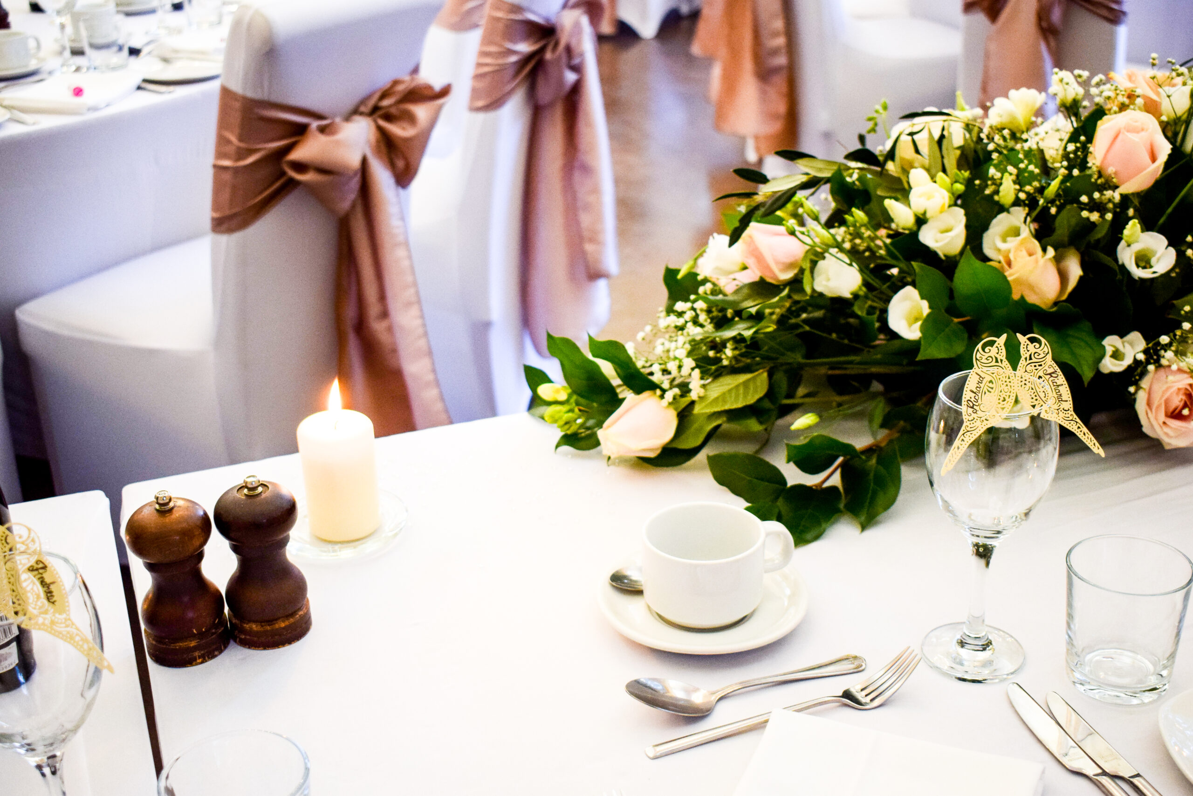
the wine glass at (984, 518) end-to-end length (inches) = 7.7
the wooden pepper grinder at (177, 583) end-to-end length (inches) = 4.6
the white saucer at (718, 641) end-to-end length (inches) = 5.2
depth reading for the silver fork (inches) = 42.8
